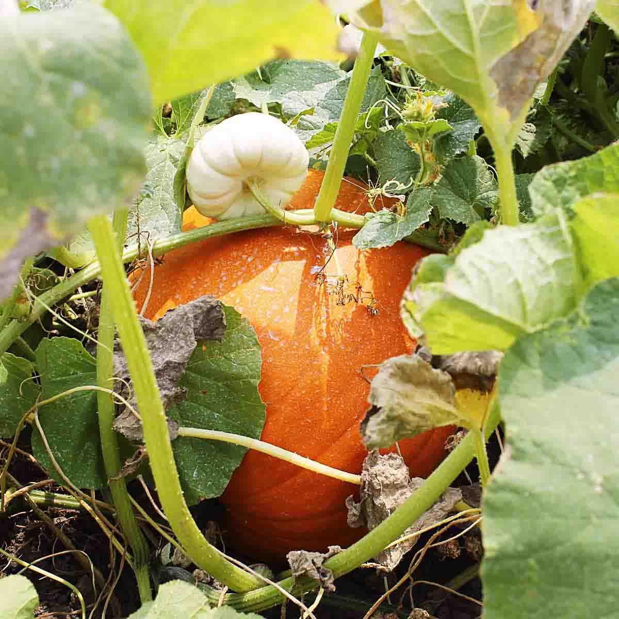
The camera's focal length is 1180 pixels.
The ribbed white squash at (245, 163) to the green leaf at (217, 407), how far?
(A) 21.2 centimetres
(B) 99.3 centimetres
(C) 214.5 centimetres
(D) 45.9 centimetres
A
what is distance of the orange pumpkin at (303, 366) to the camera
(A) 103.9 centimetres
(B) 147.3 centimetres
A
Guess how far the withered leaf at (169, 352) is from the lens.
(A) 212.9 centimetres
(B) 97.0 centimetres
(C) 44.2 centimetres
B
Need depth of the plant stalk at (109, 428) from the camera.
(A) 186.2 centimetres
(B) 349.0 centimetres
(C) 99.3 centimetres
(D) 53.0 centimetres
C
